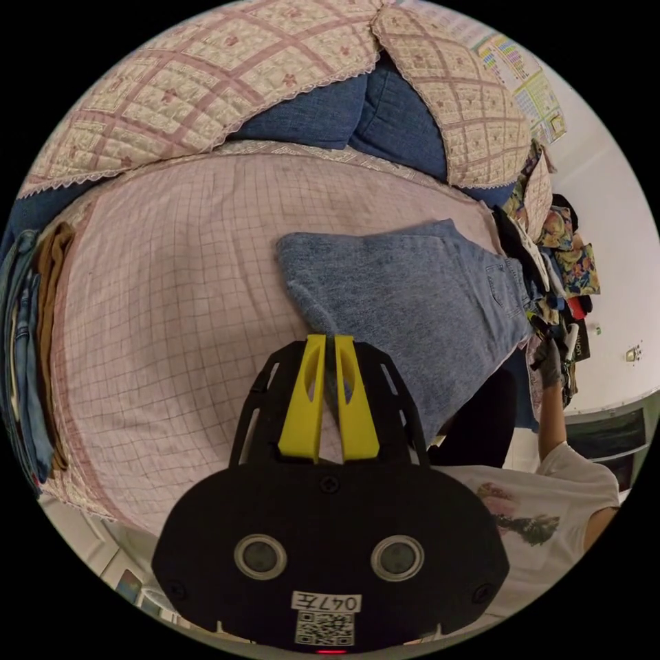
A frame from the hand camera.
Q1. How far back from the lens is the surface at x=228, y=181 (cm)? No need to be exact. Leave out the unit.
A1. 25

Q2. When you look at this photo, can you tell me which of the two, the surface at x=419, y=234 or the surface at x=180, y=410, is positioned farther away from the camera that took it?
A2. surface at x=419, y=234

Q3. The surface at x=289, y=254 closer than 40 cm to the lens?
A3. yes

